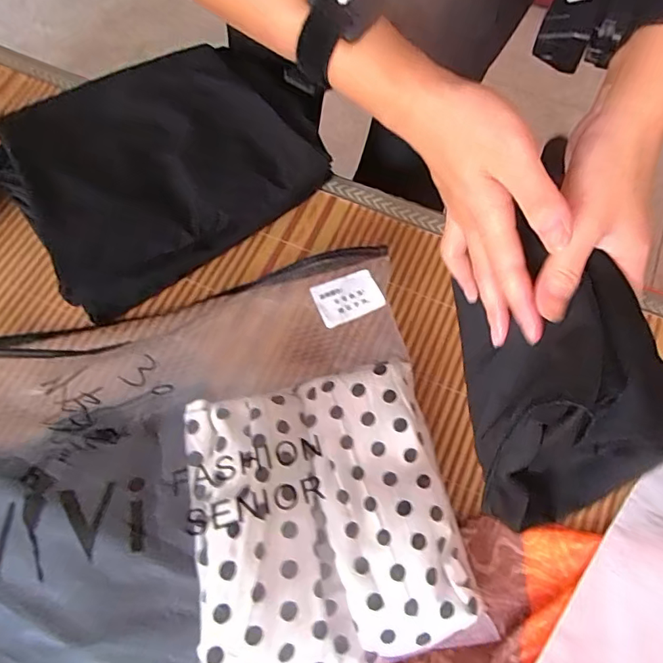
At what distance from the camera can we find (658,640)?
1.204 feet

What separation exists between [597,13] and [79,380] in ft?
1.486

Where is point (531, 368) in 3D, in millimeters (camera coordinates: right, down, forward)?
(116, 21, 277)

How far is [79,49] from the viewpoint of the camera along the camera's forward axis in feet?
3.969

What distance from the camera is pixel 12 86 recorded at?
0.621 meters

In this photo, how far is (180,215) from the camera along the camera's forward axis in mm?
459

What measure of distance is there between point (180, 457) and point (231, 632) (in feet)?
0.427

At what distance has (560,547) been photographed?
0.405m

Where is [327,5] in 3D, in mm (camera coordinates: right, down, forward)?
(-1, -161, 246)

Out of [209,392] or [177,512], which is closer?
[177,512]

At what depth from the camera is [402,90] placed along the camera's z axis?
0.836 feet

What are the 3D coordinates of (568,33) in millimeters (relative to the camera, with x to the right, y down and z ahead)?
(134, -168, 273)

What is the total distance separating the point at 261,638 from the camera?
13.16 inches

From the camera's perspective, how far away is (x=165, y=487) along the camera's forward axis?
1.215 ft

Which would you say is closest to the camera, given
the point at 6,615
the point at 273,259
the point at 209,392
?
the point at 6,615

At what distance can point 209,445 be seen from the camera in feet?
1.312

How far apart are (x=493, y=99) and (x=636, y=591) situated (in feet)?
1.285

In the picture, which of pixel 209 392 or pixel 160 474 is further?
pixel 209 392

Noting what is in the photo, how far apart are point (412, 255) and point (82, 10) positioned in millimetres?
1242

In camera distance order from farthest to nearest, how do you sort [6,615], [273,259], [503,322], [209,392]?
[273,259] → [209,392] → [6,615] → [503,322]

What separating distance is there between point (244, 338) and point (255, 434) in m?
0.124

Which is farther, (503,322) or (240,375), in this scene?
(240,375)

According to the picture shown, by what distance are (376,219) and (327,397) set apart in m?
0.215
